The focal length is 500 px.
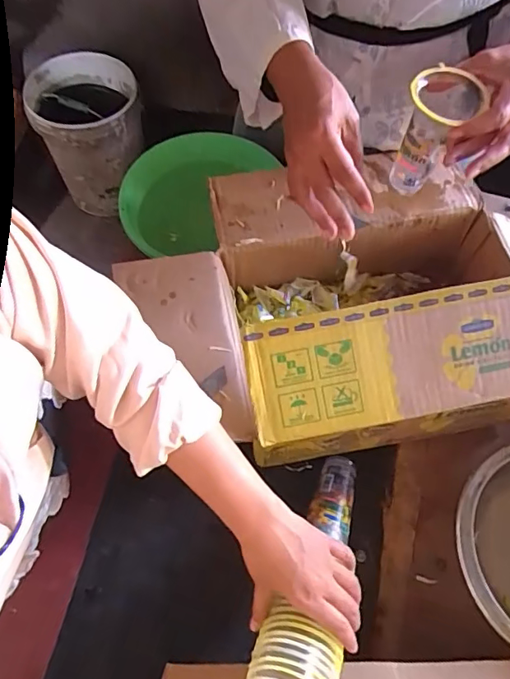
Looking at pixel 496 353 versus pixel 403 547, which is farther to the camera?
pixel 403 547

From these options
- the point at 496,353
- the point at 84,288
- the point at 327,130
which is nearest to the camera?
the point at 84,288

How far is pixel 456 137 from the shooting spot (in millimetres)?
470

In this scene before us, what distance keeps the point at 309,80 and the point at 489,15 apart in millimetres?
249

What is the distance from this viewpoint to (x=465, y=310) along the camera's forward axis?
502 mm

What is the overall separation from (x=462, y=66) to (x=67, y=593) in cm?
68.6

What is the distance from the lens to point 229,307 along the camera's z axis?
0.569 metres

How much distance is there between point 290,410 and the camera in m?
0.491

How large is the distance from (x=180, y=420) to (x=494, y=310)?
33.2 centimetres

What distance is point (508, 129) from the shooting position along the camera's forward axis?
45.6 cm

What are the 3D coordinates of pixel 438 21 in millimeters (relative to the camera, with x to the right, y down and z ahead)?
(193, -336, 531)

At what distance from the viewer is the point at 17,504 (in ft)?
0.966

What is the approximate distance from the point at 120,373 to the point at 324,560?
23.9 centimetres

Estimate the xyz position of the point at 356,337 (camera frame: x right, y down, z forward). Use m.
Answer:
(0.099, -0.002, 0.491)

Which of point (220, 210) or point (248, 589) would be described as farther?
point (220, 210)

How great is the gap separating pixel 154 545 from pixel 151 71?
1.752 meters

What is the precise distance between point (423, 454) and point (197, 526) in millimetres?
282

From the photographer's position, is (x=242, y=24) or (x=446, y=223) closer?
(x=242, y=24)

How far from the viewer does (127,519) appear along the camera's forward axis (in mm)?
578

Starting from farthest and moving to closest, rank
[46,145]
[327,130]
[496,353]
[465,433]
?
[46,145], [465,433], [496,353], [327,130]

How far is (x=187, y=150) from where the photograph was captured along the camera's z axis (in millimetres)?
733

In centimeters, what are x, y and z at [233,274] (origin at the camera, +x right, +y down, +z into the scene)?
(-2.7, -8.0, 61.6)

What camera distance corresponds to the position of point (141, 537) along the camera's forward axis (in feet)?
1.892
